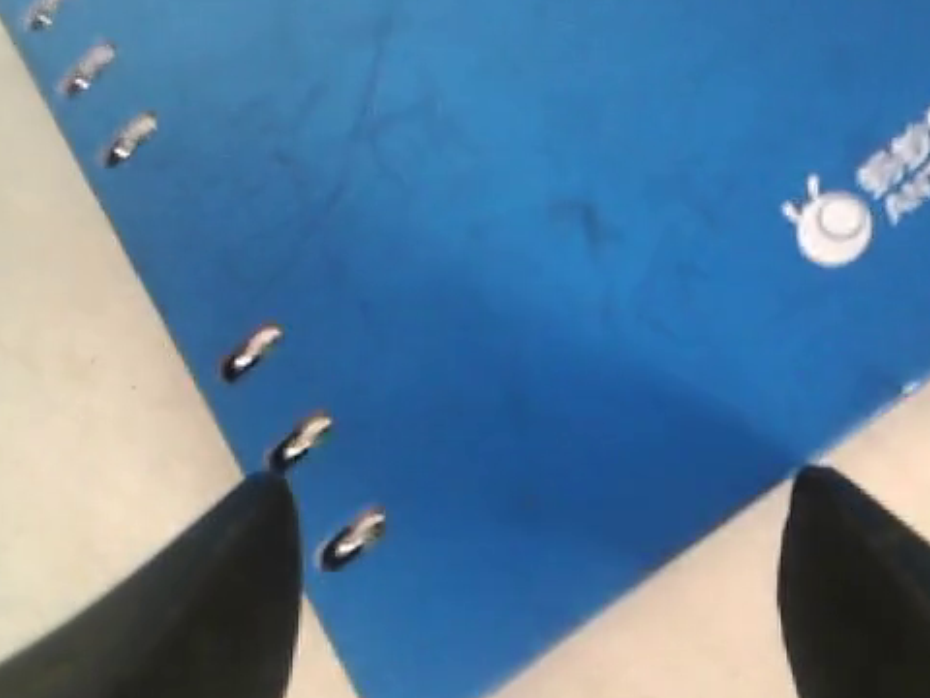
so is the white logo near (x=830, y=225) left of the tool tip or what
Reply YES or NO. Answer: NO.
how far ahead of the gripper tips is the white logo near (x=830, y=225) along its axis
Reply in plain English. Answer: The forward distance from the fingertips along the gripper's axis to the white logo near (x=830, y=225) is 23 millimetres.
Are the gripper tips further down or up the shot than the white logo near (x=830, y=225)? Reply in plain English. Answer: The gripper tips are further down in the shot.
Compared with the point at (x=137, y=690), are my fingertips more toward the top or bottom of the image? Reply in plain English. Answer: The fingertips are nearer the top of the image than the point at (x=137, y=690).
